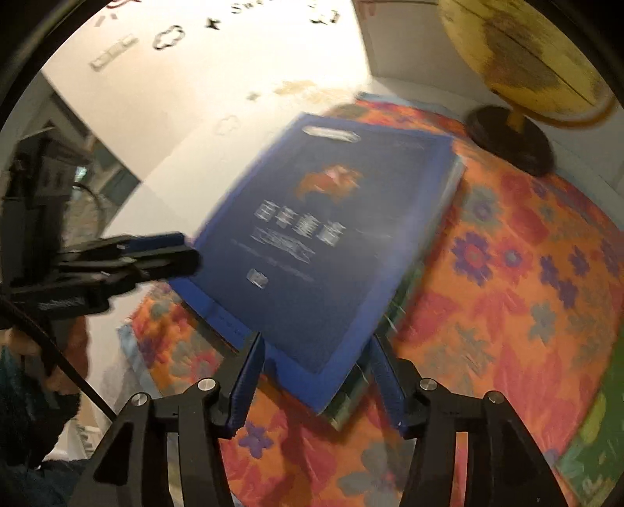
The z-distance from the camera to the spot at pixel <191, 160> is 33.5 centimetres.
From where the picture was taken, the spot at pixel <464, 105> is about 22.8 centimetres away.
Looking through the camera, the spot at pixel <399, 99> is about 26.1 centimetres away.
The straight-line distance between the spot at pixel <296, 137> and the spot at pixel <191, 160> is 24.4 centimetres.
